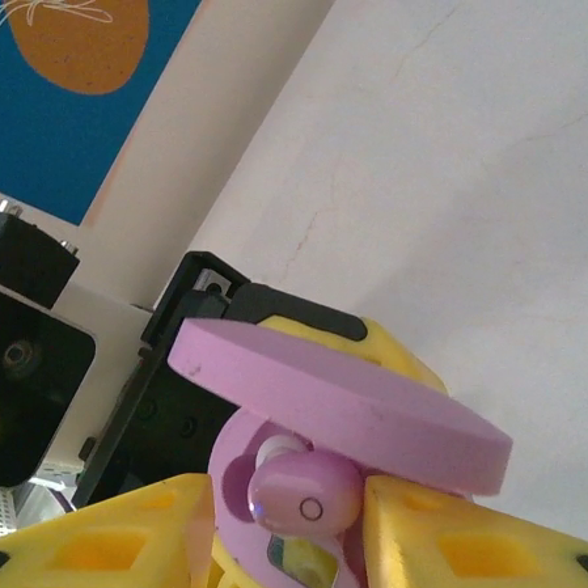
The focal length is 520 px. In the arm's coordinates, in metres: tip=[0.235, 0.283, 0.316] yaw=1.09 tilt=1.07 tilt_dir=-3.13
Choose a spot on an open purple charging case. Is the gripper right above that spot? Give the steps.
Open purple charging case: at (337, 410)
Going straight down, the gripper lands at: (288, 498)
Gap right in the image ≈ 0.020 m
Gap up in the image ≈ 0.011 m
Image right, in the arm's axes = (cos(yaw), sin(yaw)) = (cos(1.09), sin(1.09)) = (0.462, 0.887)
Image up, in the arm's axes = (-sin(yaw), cos(yaw)) = (-0.887, 0.462)
Move = gap right * image right + gap up * image up = 0.020 * (0.462, 0.887) + 0.011 * (-0.887, 0.462) = (-0.001, 0.023) m
New position = tip + move = (0.235, 0.283) + (-0.001, 0.023) = (0.234, 0.306) m
Length of the move = sqrt((-0.001)^2 + 0.023^2) = 0.023 m
Lined up (within 0.02 m)? 0.023 >= 0.02, so no
